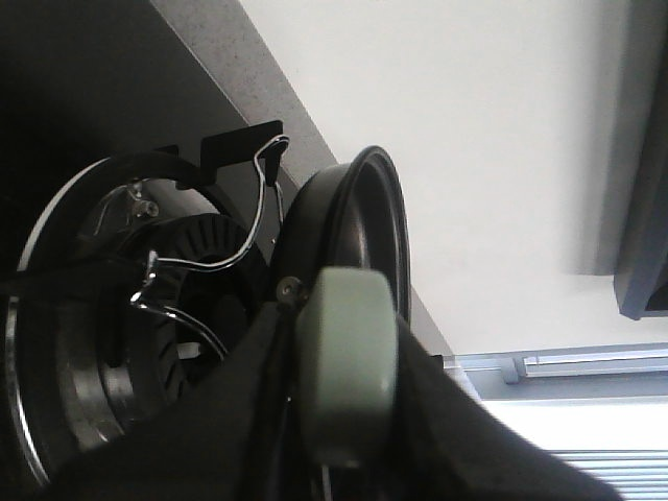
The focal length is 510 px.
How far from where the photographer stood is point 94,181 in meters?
0.212

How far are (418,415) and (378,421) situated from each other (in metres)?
0.014

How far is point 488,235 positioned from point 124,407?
59.0 centimetres

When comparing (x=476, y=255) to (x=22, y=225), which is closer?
(x=22, y=225)

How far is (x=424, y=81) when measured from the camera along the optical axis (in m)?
0.467

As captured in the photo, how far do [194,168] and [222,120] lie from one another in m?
0.082

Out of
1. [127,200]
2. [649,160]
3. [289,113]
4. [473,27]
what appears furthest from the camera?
[649,160]

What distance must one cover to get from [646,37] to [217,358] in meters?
0.409

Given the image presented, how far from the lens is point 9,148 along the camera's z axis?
195mm

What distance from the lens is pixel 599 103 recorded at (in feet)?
1.573

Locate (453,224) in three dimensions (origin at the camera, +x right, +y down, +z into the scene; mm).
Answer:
(160, -3, 691)

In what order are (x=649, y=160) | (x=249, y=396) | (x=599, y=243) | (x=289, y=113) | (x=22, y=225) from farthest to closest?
1. (x=599, y=243)
2. (x=649, y=160)
3. (x=289, y=113)
4. (x=22, y=225)
5. (x=249, y=396)

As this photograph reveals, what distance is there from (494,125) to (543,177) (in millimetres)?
116

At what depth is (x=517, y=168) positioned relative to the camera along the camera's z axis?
1.882 feet

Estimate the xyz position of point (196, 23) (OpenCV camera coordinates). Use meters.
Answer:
(-0.091, -0.134, 0.340)

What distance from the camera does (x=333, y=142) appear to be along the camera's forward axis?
55.0 cm

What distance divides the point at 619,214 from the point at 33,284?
0.665m

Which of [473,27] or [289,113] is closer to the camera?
[473,27]

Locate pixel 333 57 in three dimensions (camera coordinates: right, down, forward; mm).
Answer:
(-1, -148, 448)

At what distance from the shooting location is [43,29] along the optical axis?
22.0 cm

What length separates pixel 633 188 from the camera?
0.592 m

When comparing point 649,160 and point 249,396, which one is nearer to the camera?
point 249,396

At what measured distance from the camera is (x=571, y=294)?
876 millimetres
